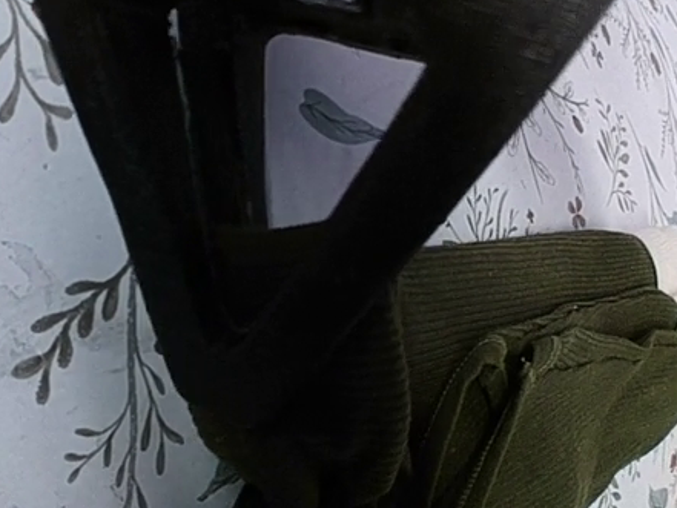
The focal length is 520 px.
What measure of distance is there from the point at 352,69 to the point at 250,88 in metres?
0.04

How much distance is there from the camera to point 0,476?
0.07 m

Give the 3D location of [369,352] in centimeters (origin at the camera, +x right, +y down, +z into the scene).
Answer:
(0.5, 1.5, 7.8)

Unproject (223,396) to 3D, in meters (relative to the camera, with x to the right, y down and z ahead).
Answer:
(-0.017, 0.022, 0.077)

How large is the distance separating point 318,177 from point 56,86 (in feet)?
0.19

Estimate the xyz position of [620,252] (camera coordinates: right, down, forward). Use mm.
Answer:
(99, 0, 166)

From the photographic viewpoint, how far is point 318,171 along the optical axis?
11.5 centimetres

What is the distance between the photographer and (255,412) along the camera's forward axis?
78 millimetres

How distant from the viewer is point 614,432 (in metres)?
0.16

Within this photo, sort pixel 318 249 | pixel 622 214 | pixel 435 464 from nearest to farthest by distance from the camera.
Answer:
pixel 318 249 → pixel 435 464 → pixel 622 214

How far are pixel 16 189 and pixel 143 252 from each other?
0.03 m

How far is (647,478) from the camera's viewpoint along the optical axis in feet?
0.65

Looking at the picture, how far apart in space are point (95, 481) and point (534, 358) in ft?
0.34

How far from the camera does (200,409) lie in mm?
86

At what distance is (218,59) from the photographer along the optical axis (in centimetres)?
8.0

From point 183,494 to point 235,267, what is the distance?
4.8 cm

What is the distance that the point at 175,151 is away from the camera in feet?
0.21

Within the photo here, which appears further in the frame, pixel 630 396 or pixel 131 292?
pixel 630 396

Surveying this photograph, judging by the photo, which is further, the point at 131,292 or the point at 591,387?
the point at 591,387

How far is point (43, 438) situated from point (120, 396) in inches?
0.63

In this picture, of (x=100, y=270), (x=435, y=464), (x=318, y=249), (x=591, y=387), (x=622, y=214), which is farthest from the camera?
(x=622, y=214)

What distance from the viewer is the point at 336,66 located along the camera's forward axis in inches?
4.79

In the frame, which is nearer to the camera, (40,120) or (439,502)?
(40,120)
